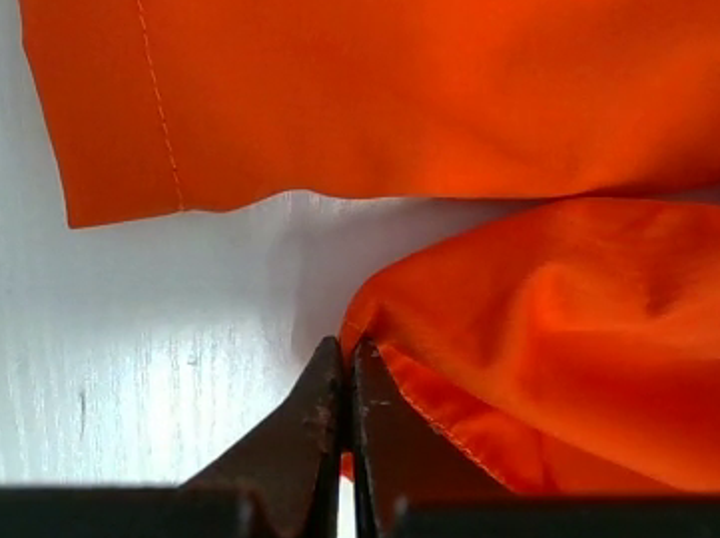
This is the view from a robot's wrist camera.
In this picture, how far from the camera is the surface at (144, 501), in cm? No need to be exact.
3 cm
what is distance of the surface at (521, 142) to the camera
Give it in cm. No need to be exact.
14 cm
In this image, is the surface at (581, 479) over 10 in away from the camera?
No
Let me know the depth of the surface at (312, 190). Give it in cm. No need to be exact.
14 cm
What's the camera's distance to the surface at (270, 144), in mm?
134 mm
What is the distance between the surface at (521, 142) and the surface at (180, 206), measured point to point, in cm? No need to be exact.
6 cm
